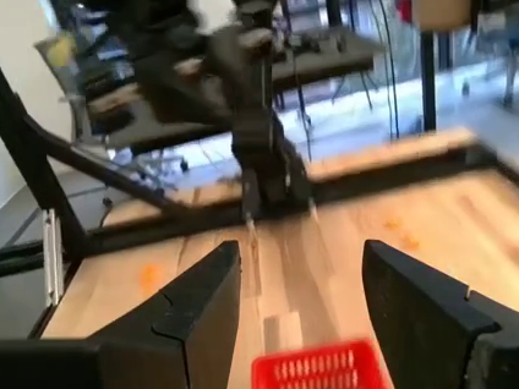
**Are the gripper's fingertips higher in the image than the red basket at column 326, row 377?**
yes

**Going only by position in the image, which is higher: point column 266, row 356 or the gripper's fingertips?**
the gripper's fingertips

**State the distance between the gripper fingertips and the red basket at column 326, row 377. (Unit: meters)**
0.315 m

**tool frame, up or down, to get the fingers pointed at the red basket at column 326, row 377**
down

